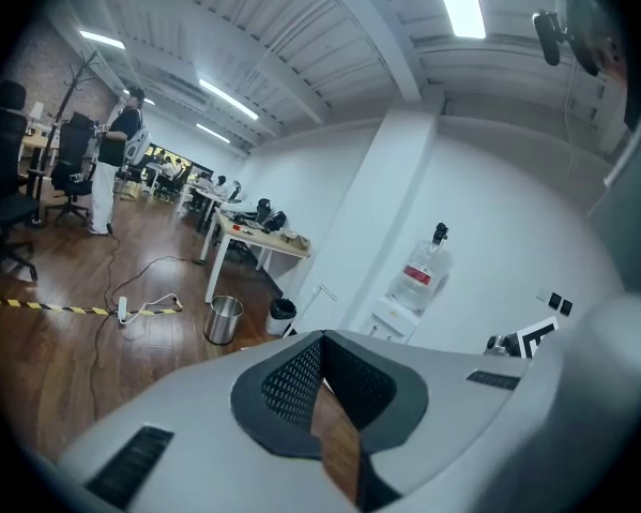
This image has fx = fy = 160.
> From this vantage point, how far off is the steel can seen at (223,319)?
0.98 meters
> From this vantage point, how far off is pixel (342,157)?
1.87 meters
> From this vantage point, how far off is pixel (200,228)?
2.83 meters
> From this vantage point, how far off is pixel (247,347)?
1.15 meters
> From this vantage point, how far off is pixel (395,195)?
1.10 meters
